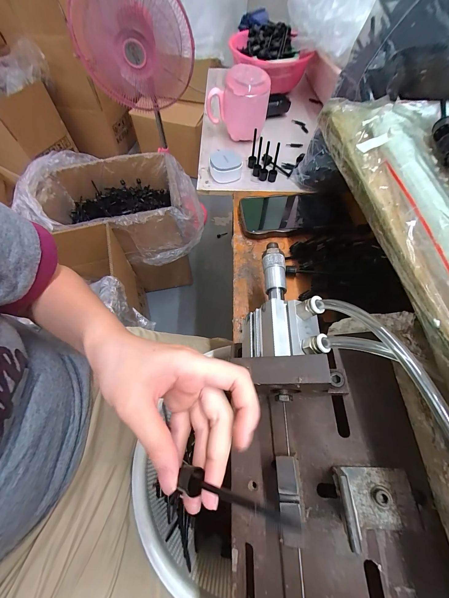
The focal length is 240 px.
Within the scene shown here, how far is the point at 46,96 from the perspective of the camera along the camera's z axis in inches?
51.76

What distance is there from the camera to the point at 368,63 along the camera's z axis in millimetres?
276

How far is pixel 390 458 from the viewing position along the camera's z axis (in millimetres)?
185

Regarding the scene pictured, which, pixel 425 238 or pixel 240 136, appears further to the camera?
pixel 240 136

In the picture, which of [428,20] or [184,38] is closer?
[428,20]

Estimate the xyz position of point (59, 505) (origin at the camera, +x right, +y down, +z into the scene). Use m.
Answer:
(-0.204, 0.255, 0.297)

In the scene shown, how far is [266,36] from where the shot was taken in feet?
1.654

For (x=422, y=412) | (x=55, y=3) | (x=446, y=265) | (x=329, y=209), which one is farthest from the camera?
(x=55, y=3)

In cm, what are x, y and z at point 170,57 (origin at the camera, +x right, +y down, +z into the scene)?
(-17.8, -79.7, 79.1)

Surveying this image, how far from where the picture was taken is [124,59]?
0.729 metres

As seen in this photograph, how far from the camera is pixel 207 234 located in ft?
4.345

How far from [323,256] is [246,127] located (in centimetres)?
30.7

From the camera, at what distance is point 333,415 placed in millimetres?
209

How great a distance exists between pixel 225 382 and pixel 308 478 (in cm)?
11.5

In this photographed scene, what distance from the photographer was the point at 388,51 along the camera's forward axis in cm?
26.7

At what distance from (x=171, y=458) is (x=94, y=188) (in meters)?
1.093

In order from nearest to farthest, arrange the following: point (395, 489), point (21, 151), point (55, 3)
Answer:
point (395, 489)
point (55, 3)
point (21, 151)

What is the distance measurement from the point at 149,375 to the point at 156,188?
3.430ft

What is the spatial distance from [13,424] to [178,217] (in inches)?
26.83

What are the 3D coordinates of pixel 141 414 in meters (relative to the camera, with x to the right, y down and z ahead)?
(-0.054, 0.075, 0.156)

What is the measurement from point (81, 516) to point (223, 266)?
100.7 cm

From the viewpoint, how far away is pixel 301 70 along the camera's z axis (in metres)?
0.502

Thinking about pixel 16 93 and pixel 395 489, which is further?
pixel 16 93
